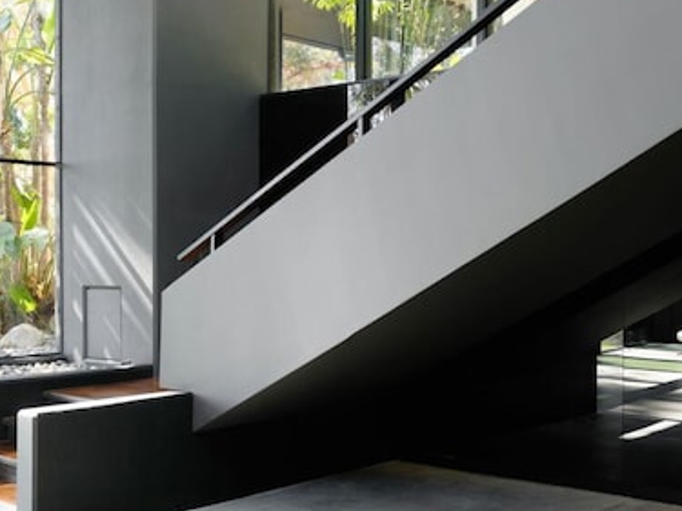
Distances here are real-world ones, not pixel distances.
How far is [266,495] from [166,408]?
1.03 metres

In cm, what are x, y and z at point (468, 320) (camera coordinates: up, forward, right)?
(-39, 585, 75)

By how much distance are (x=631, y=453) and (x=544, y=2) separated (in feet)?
11.6

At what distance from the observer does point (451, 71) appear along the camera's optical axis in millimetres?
4615

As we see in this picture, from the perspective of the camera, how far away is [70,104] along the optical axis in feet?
28.9

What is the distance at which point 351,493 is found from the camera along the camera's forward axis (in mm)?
6672

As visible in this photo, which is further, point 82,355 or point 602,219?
point 82,355

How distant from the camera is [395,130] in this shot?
4.86 meters

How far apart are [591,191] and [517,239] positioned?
0.45 meters

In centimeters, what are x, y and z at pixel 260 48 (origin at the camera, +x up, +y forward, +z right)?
(183, 885, -70)

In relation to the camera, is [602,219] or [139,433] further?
[139,433]

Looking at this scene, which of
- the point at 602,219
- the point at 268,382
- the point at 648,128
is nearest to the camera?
the point at 648,128

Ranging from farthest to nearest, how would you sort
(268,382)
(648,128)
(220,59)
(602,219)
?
(220,59) > (268,382) > (602,219) > (648,128)

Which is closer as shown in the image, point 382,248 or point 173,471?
point 382,248

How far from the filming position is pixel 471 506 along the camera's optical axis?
20.6 feet

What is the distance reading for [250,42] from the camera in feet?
28.7

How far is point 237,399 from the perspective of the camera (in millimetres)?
5927

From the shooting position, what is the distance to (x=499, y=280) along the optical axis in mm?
5218

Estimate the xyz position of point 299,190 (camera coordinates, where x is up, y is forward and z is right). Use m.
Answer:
(0.35, 5.34, -0.22)

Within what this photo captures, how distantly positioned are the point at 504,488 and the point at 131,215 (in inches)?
147

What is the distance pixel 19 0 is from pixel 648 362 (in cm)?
610

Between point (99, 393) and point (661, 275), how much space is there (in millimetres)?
3873

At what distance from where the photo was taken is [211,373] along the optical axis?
240 inches
